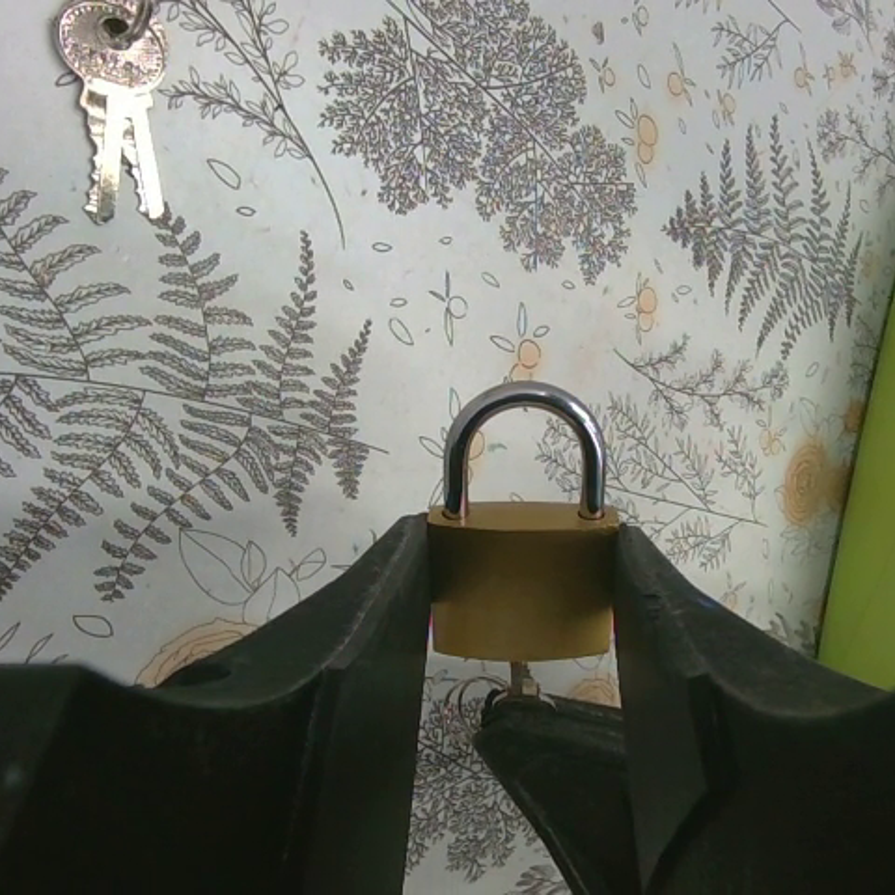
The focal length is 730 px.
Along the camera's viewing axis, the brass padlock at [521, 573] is 14 centimetres out.
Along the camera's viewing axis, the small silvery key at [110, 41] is 15 centimetres out.
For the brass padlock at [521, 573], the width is 4 centimetres.
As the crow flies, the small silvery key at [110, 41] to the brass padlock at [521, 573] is 14 centimetres.
